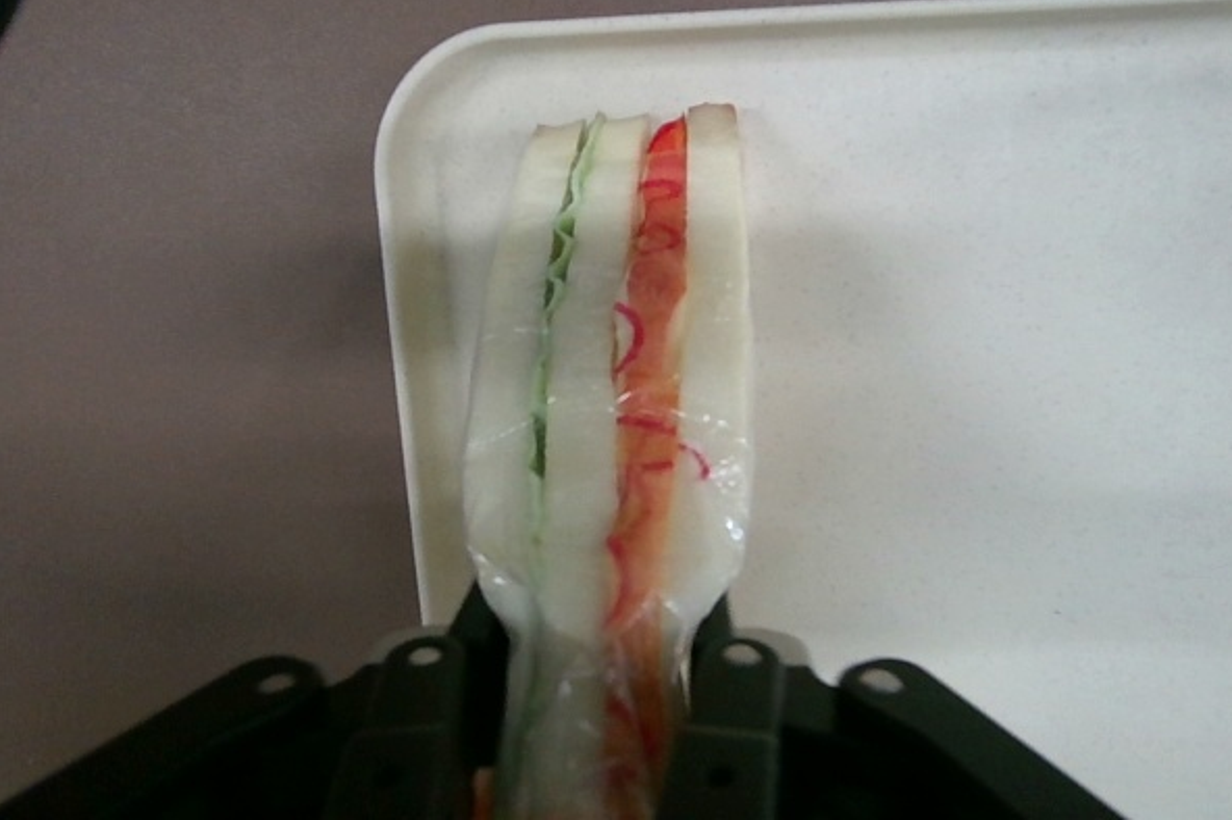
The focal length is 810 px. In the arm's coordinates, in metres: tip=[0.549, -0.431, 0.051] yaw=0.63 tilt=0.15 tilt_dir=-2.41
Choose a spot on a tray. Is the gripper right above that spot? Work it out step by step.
Tray: at (1039, 215)
Spot straight below the gripper: (607, 589)
Offset right in the image ≈ 0.091 m
Offset up in the image ≈ 0.074 m
Image right, in the arm's axes = (cos(yaw), sin(yaw)) = (cos(0.63), sin(0.63)) = (0.808, 0.589)
Image up, in the arm's axes = (-sin(yaw), cos(yaw)) = (-0.589, 0.808)
Move = offset right × image right + offset up × image up = 0.091 × (0.808, 0.589) + 0.074 × (-0.589, 0.808) = (0.030, 0.113) m
Goal = tip + move = (0.549, -0.431) + (0.030, 0.113) = (0.579, -0.318) m
Length of the move = √(0.030² + 0.113²) = 0.117 m
Lined up (within 0.02 m)? 0.117 ≥ 0.02, so no
